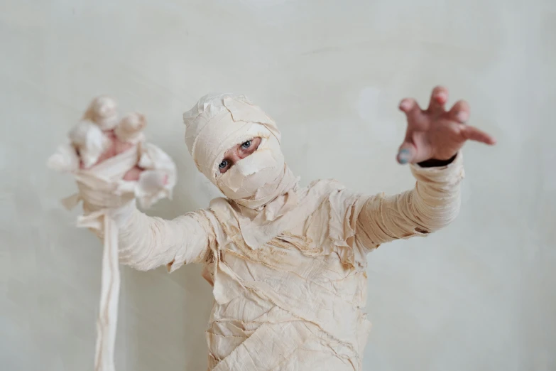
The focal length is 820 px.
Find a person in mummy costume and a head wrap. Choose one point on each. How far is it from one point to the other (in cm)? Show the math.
Person in mummy costume: at (262, 225), depth ≈ 153.4 cm
Head wrap: at (230, 132), depth ≈ 143.8 cm
Offset across the image ≈ 17.6 cm
Depth offset = 153.4 - 143.8 = 9.6 cm
Distance = √(offset across the image² + depth offset²) = √(17.6² + 9.6²) = 20.0 cm
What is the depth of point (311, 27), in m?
1.829
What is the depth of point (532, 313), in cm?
182.4
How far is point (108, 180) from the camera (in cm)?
116.7
